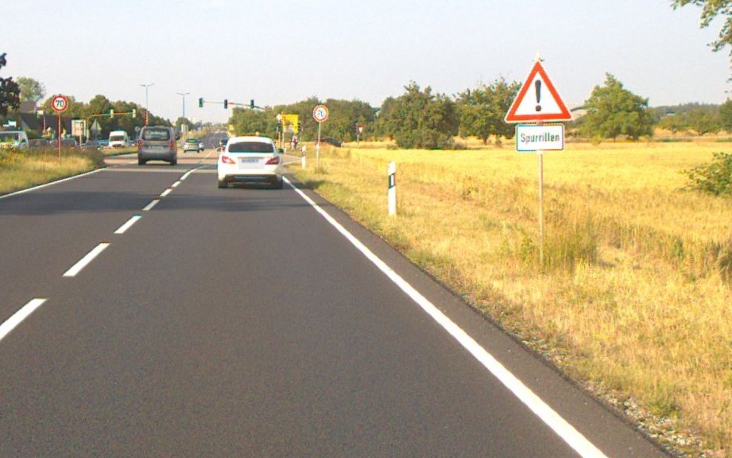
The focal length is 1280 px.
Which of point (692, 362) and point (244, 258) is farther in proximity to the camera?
point (244, 258)

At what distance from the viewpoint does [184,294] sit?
477 inches

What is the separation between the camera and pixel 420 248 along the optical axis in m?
17.0

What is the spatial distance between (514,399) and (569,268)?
321 inches

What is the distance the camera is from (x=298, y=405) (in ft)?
24.1

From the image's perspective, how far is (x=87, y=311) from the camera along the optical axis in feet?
36.1

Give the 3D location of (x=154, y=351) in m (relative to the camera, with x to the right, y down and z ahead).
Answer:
(-1.52, 0.84, 9.19)

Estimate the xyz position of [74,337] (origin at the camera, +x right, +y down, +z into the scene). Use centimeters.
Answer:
(-218, 78, 951)

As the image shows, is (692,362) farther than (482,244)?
No

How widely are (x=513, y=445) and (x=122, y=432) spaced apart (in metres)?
2.00

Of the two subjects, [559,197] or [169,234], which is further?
[559,197]

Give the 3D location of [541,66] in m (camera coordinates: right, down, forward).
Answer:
(2.19, -1.94, 16.13)

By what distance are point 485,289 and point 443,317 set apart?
2.25 meters

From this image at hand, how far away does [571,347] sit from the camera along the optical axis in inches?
386

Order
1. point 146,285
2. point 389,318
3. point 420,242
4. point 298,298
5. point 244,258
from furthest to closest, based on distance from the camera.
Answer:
point 420,242 → point 244,258 → point 146,285 → point 298,298 → point 389,318

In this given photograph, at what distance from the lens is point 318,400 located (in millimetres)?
7574

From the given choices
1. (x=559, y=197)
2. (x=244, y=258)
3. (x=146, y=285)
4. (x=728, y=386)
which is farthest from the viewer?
(x=559, y=197)

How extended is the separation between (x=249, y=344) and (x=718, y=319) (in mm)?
4350

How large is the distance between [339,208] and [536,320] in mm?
16007

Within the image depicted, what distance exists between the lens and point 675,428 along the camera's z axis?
734 cm

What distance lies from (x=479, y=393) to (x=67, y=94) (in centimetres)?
4224

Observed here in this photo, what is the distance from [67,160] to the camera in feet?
171

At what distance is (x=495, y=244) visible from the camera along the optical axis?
733 inches
